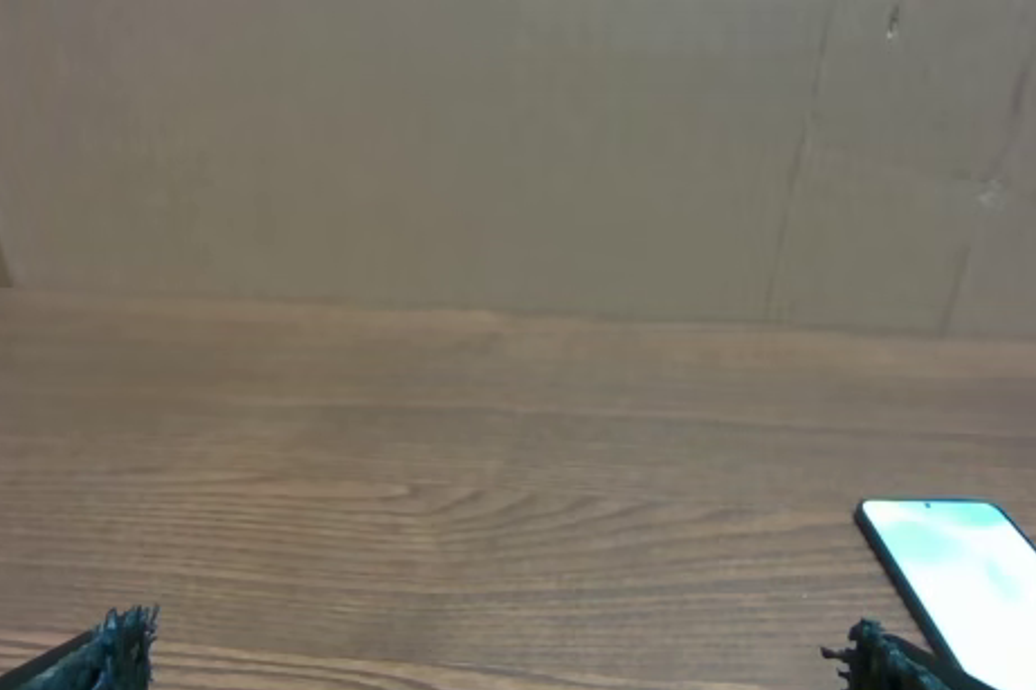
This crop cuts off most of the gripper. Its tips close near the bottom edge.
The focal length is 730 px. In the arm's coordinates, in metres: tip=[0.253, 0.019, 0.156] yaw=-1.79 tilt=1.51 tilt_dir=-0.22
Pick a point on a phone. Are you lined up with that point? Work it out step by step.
Phone: at (1001, 596)
Going straight down, the gripper lands: below the image
Gap right in the image ~ 0.230 m
Gap up in the image ~ 0.177 m
Image right, in the arm's axes = (cos(yaw), sin(yaw)) = (cos(-1.79), sin(-1.79)) = (-0.217, -0.976)
Image up, in the arm's axes = (-sin(yaw), cos(yaw)) = (0.976, -0.217)
Move = gap right * image right + gap up * image up = 0.230 * (-0.217, -0.976) + 0.177 * (0.976, -0.217) = (0.123, -0.263) m
Target = tip + move = (0.253, 0.019) + (0.123, -0.263) = (0.376, -0.244) m
Length of the move = sqrt(0.123**2 + (-0.263)**2) = 0.290 m
Lined up (within 0.02 m)? 0.290 >= 0.02, so no
